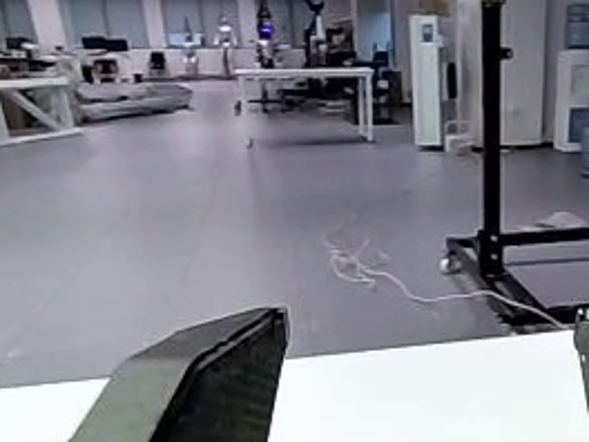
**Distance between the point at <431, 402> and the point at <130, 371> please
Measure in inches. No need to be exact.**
13

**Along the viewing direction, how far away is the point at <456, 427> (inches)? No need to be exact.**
14

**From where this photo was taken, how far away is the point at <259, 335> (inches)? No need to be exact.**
4

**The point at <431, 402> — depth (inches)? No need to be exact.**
15

